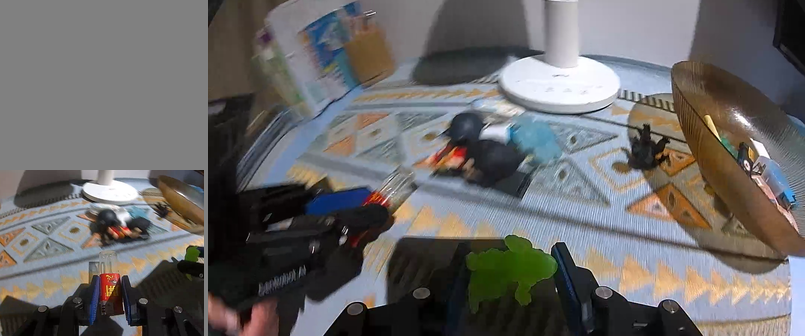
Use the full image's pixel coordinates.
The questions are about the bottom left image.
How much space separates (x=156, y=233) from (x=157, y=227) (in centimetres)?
2.2

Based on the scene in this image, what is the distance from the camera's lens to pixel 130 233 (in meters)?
0.17

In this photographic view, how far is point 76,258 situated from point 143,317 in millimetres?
127

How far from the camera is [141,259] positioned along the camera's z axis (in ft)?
0.57

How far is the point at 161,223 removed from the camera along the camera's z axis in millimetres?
237

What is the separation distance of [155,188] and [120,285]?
447 millimetres

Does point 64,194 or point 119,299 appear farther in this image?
point 64,194

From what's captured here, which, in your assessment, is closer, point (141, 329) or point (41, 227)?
point (141, 329)

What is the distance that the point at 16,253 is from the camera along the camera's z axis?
6.42 inches

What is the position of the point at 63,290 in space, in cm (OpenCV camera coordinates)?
(-4.9, 4.8, 13.8)

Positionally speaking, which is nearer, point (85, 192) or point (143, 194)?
point (85, 192)

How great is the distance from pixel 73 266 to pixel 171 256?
166 mm

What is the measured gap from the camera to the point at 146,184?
38.6 centimetres

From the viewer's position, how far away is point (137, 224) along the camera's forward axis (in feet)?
0.55

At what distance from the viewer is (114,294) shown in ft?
0.35

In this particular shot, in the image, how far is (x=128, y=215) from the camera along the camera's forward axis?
19.8cm

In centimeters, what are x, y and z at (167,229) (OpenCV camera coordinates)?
(14.5, -5.1, 22.6)

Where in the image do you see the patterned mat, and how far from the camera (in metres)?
[36, 240], 0.183 metres
